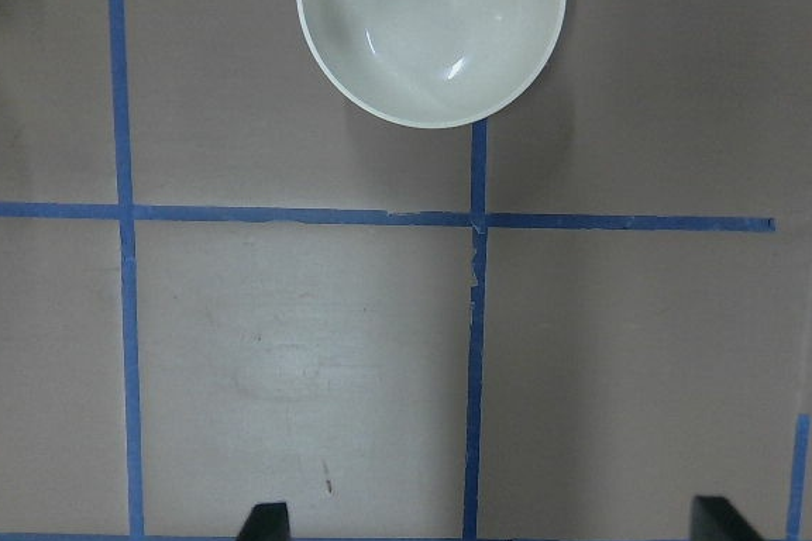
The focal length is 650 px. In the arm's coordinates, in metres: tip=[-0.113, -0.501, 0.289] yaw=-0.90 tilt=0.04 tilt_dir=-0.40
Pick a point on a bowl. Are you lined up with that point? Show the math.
Bowl: pixel (429, 30)
Spot straight below the gripper: (443, 319)
Offset right in the image ~ -0.005 m
Offset up in the image ~ 0.195 m
Image right, in the arm's axes = (cos(yaw), sin(yaw)) = (cos(-0.90), sin(-0.90)) = (0.622, -0.783)
Image up, in the arm's axes = (-sin(yaw), cos(yaw)) = (0.783, 0.622)
Move = offset right * image right + offset up * image up = -0.005 * (0.622, -0.783) + 0.195 * (0.783, 0.622) = (0.150, 0.125) m
Goal = tip + move = (-0.113, -0.501) + (0.150, 0.125) = (0.037, -0.376) m
Length of the move = sqrt(0.150**2 + 0.125**2) = 0.195 m
Lined up (within 0.02 m)? 0.195 >= 0.02, so no
